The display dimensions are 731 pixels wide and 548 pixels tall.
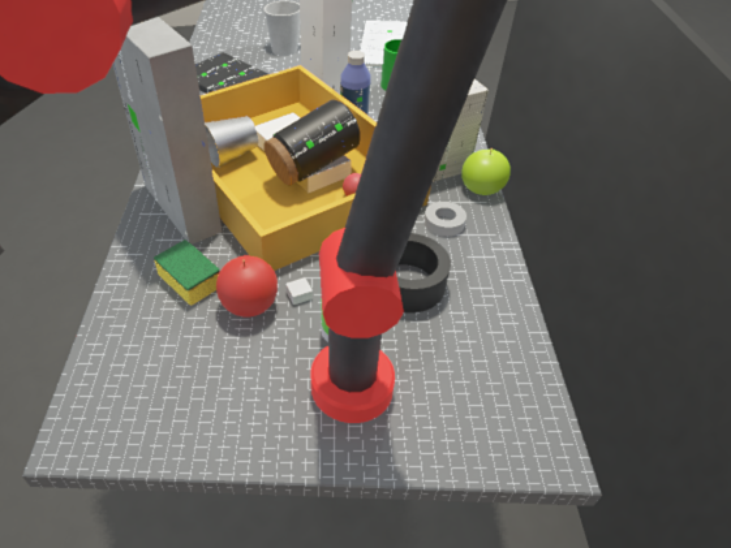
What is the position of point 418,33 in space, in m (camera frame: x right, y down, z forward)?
(0.034, -0.157, 0.389)

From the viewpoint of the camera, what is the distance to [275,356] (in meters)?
0.73

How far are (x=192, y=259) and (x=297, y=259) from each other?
155mm

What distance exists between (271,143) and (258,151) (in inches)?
6.12

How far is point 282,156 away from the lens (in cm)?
89.2

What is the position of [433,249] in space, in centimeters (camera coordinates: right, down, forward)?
(9.0, -3.4, 82.0)

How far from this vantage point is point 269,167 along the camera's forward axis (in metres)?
1.01

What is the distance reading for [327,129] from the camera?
36.00 inches

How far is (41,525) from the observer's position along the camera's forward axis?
4.330 ft

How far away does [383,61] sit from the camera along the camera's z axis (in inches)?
46.76

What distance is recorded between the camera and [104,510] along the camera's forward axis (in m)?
1.36

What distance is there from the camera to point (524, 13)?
1886 mm

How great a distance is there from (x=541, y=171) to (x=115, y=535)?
147.4 centimetres

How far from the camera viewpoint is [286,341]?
0.75m

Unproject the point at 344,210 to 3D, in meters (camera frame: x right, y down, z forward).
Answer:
(-0.032, -0.093, 0.850)

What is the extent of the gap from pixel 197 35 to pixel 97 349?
95.3 centimetres
